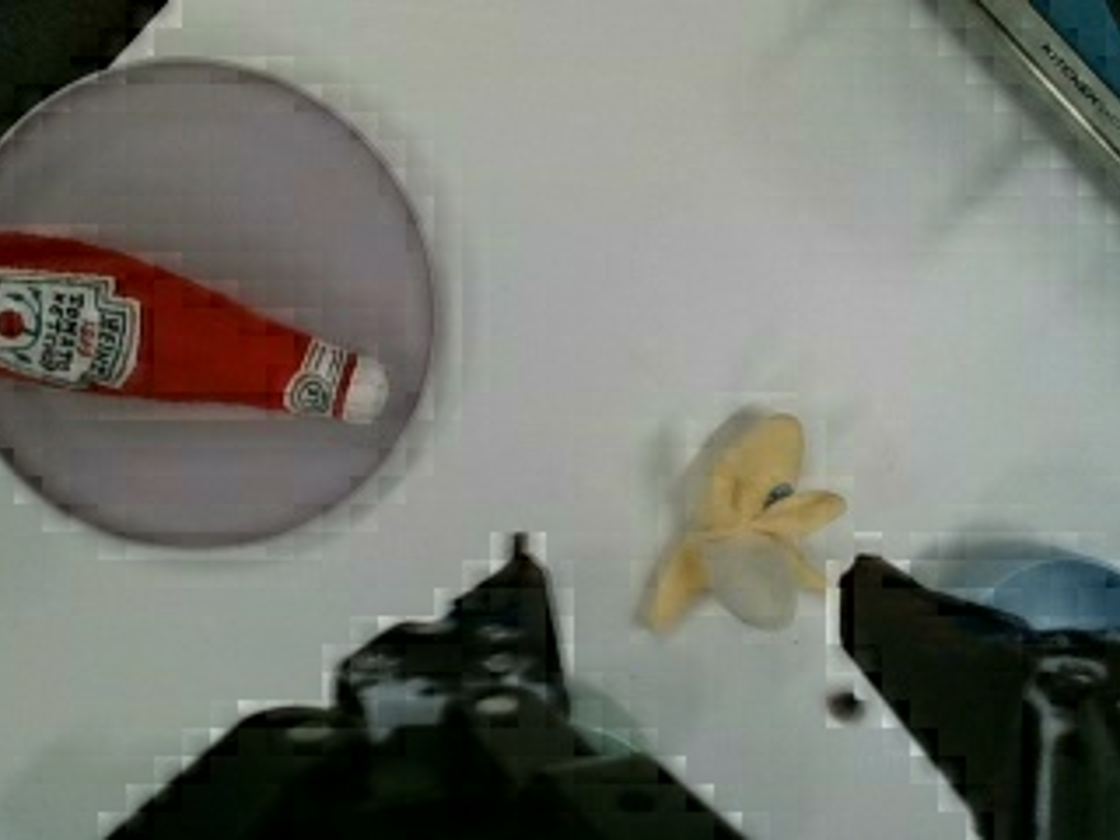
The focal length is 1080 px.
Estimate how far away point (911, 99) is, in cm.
57.7
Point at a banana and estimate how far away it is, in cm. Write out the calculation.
Location: (743, 533)
Endpoints: (699, 509), (824, 580)
Size in pixels = √((824 − 699)² + (580 − 509)²) = 144 px
Real size ≈ 7.6 cm
Distance from the camera = focal length × real size ÷ size in pixels = 1080 × 7.6 ÷ 144 = 57.0 cm
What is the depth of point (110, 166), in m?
0.55
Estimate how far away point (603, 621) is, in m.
0.56
